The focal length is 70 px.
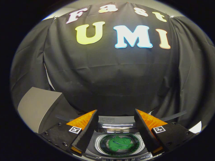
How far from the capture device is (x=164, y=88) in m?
0.72

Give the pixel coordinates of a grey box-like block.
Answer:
(37,105)

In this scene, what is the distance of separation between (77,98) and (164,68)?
117.3 cm

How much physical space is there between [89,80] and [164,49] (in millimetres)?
900

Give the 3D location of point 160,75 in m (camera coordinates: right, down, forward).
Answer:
(0.572, -0.075, 0.653)

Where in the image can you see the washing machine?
(115, 147)

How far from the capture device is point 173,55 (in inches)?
20.09

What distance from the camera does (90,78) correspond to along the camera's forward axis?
2.549 feet

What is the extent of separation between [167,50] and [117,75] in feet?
2.12

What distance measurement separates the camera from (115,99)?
839 mm

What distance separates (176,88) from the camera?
0.52m

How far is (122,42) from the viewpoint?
0.58 m

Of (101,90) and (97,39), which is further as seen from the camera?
(101,90)

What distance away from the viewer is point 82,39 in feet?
1.97

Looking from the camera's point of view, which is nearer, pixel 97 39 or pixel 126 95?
pixel 97 39

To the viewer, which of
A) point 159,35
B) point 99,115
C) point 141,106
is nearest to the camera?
point 159,35

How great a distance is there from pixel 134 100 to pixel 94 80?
0.55 metres

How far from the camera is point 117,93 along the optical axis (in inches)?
31.67

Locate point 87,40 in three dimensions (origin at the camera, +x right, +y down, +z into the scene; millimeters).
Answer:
(-210, -451, 612)
